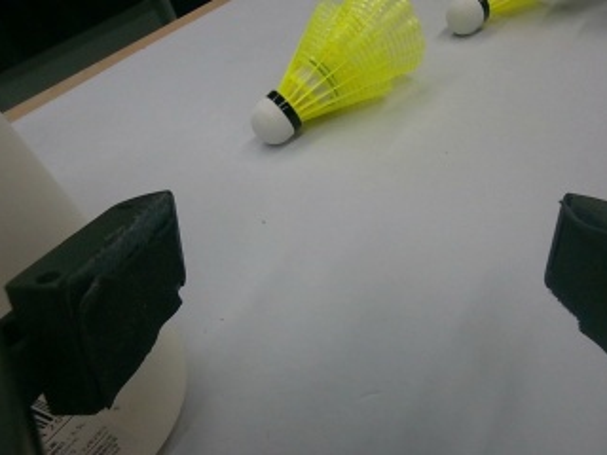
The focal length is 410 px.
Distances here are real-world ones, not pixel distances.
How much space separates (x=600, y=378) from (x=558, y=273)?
0.218ft

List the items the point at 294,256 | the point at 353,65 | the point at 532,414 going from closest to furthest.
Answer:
the point at 532,414
the point at 294,256
the point at 353,65

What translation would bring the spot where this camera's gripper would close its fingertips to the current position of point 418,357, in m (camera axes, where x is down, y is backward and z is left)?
(0.049, -0.032, -0.026)

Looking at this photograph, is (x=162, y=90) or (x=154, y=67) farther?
(x=154, y=67)

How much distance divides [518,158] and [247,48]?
0.873 feet

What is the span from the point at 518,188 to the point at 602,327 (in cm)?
12.4

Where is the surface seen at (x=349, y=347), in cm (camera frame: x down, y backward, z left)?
(4.3, -14.8, -1.7)

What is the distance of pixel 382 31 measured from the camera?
236mm

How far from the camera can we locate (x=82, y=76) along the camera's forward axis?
446 millimetres

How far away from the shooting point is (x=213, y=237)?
0.680 ft

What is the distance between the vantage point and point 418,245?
17.2cm

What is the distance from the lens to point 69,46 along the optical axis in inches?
61.44

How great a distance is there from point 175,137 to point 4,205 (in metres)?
0.202

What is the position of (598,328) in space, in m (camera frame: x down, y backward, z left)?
(0.019, -0.072, -0.055)

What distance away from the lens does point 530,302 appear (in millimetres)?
142

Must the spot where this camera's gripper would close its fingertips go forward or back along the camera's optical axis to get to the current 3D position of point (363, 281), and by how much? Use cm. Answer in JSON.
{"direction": "forward", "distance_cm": 6.0}

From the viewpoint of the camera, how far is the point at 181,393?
14.2cm

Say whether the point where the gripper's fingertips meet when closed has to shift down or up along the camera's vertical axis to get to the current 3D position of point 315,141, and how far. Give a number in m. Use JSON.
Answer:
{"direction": "up", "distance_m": 0.047}

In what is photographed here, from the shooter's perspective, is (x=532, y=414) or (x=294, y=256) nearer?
(x=532, y=414)

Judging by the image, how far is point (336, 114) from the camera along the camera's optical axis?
0.858 feet

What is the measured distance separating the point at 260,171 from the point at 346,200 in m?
0.058

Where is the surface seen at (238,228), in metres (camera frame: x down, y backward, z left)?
(0.000, -0.207, 0.032)

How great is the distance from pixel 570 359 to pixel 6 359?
0.145 m

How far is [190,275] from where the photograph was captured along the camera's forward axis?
0.631 ft

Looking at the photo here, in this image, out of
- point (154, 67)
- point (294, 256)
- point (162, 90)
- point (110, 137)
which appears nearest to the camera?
point (294, 256)

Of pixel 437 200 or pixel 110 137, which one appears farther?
pixel 110 137

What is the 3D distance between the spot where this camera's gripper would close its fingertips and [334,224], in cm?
8.6
